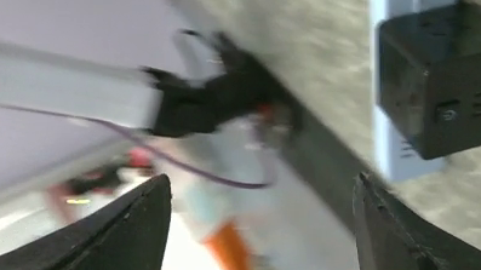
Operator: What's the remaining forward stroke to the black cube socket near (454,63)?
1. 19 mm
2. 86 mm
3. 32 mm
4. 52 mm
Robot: 2. 86 mm
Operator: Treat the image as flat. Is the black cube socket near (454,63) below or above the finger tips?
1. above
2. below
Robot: 1. above
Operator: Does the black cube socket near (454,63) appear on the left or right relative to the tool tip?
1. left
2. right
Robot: 2. right
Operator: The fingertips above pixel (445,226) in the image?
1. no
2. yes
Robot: 2. yes
